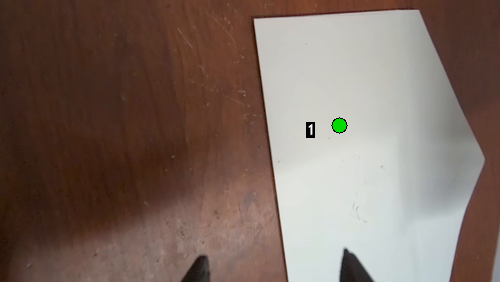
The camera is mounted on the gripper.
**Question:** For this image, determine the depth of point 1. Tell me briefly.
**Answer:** The distance from the camera to point 1 is 0.182 m.

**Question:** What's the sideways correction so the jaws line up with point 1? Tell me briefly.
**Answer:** For the fingers to line up with point 1, the hand should shift 0.042 m right.

